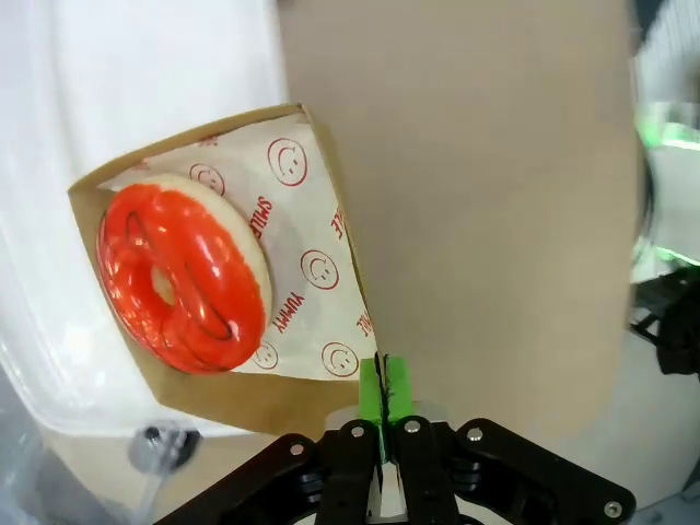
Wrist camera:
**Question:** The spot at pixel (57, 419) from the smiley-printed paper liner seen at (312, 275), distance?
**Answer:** 304 mm

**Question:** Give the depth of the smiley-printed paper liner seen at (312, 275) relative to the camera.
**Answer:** 157 mm

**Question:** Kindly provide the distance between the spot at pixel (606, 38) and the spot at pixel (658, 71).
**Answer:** 253 mm

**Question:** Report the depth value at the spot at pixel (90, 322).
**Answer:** 252 mm

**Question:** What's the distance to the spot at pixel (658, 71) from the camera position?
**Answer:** 339 mm

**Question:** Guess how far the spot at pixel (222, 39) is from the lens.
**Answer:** 193 mm

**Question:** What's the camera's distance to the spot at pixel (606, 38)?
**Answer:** 208 mm

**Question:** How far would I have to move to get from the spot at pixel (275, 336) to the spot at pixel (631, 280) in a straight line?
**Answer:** 303 mm

